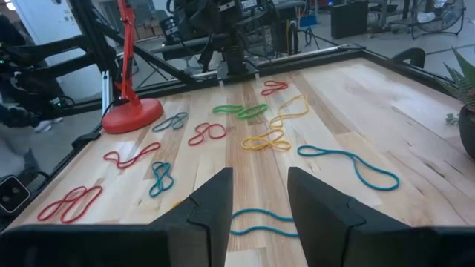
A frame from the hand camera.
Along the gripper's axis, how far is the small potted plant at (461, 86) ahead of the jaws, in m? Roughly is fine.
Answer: 0.19 m
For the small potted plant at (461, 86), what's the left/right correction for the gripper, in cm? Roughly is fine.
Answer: right 25 cm
